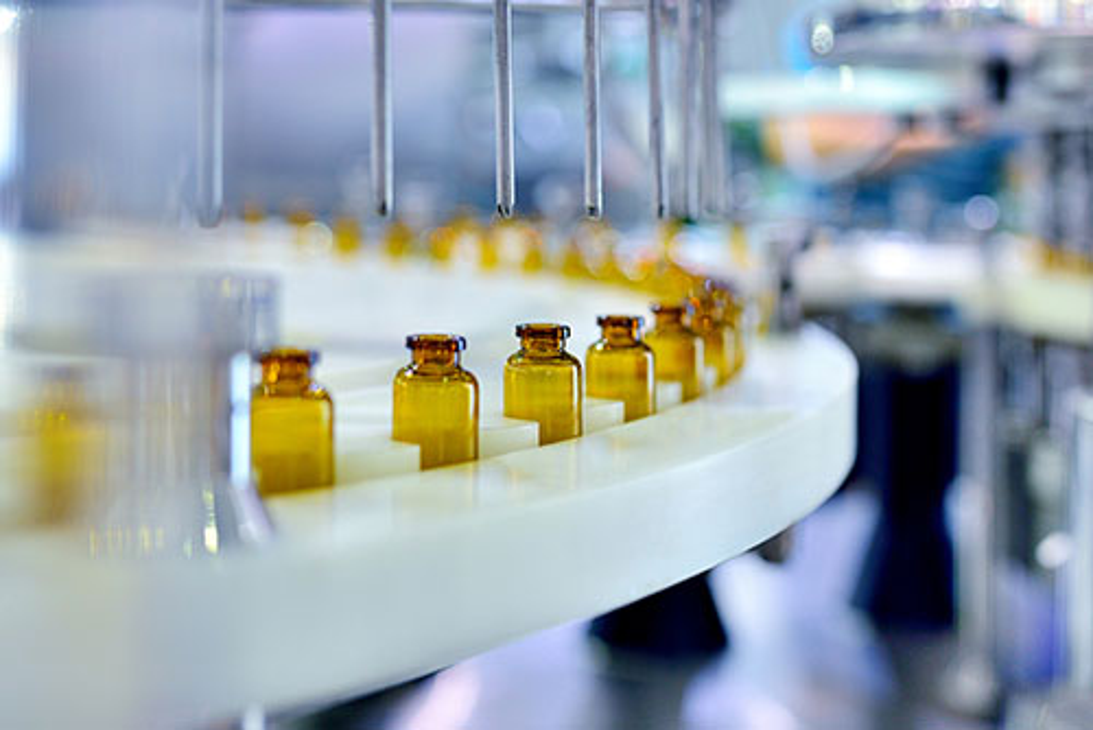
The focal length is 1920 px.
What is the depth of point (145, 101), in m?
0.43
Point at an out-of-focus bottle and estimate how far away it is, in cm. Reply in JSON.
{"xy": [62, 449], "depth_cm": 49.3}
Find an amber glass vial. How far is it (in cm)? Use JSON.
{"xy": [291, 425], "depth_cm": 56.0}
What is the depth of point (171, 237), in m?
0.44
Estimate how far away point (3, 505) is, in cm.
49.2
